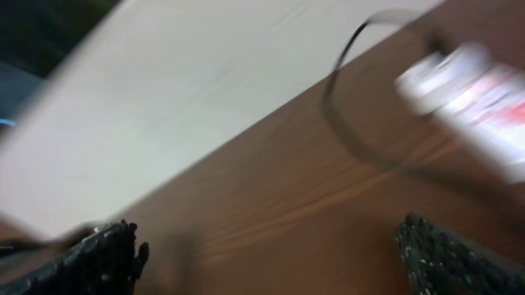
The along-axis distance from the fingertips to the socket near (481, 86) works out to 0.194m.
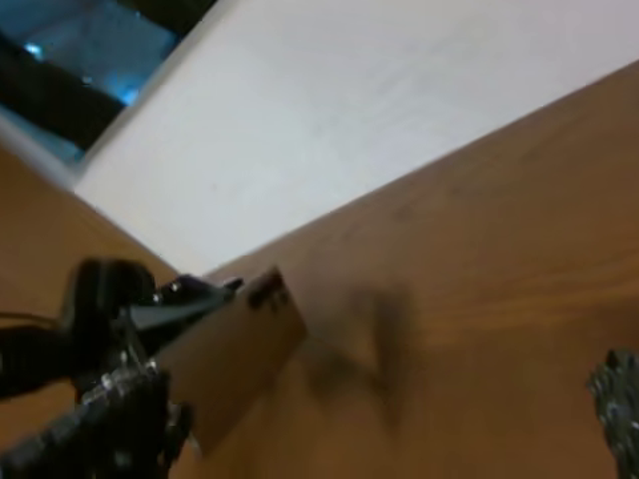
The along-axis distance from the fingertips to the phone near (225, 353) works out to 0.182m.
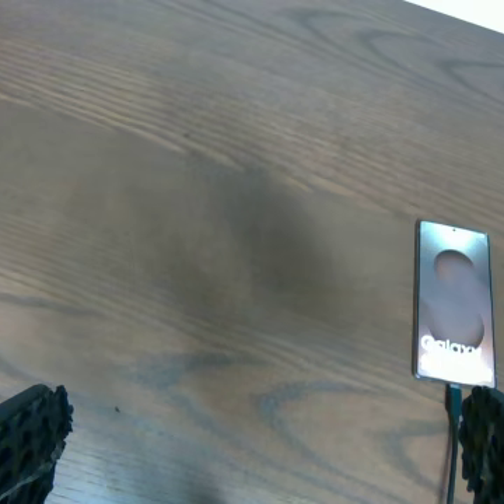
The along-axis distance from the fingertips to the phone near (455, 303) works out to 0.303m.
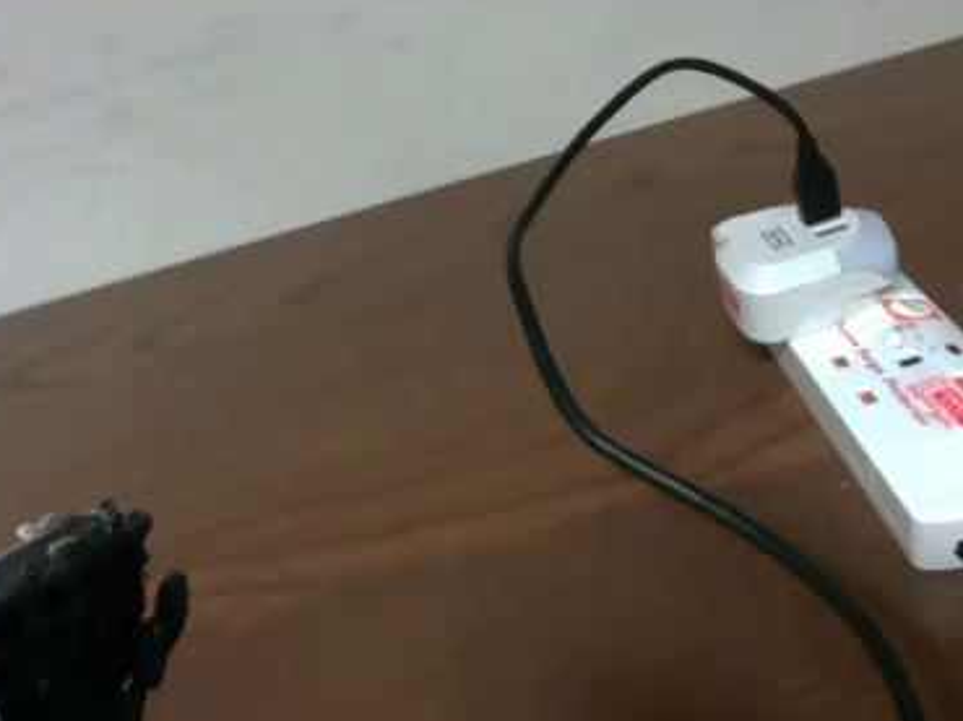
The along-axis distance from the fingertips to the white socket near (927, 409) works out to 0.170m.
